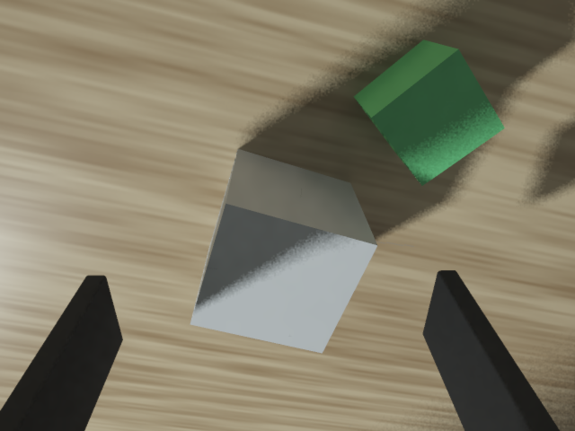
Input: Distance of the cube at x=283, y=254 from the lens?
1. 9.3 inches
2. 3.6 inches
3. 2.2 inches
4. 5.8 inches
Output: 2
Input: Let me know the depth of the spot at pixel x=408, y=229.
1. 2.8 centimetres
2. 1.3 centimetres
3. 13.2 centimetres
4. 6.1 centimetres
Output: 3
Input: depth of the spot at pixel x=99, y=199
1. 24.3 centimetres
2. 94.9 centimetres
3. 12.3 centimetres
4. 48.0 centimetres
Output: 3
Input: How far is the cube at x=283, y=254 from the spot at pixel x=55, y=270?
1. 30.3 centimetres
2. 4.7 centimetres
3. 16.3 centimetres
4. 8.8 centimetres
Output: 4
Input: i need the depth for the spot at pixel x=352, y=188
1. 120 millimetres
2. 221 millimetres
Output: 1
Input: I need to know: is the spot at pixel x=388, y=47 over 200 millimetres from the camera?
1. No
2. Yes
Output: 1
